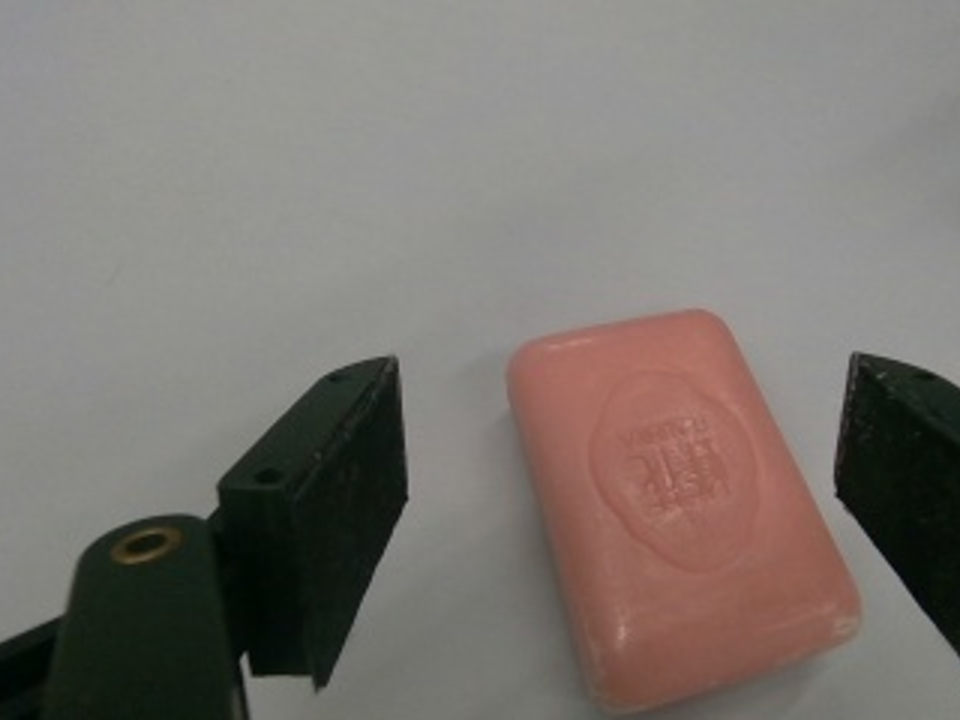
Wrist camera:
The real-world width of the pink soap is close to 0.051 m.
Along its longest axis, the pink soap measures 0.074 m.
